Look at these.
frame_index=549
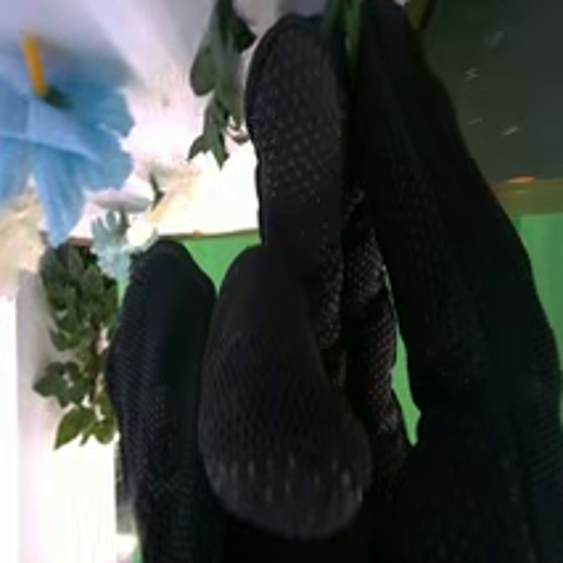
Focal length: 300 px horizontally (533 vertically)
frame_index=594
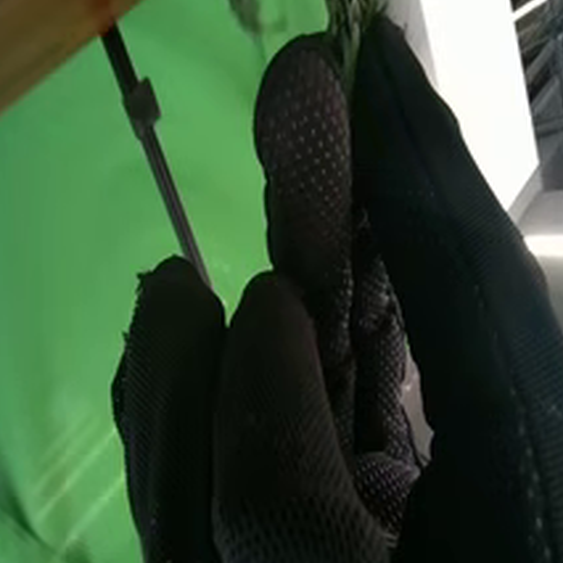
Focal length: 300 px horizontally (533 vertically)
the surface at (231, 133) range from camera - 1.23 meters.
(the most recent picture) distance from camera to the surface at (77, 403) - 1.09 meters.
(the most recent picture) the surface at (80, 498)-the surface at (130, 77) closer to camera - The surface at (130, 77).
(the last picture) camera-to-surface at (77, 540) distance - 1.10 meters.
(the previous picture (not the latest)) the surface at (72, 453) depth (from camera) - 2.64 meters.
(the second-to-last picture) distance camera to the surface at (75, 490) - 2.66 meters.
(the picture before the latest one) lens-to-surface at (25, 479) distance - 2.33 meters.
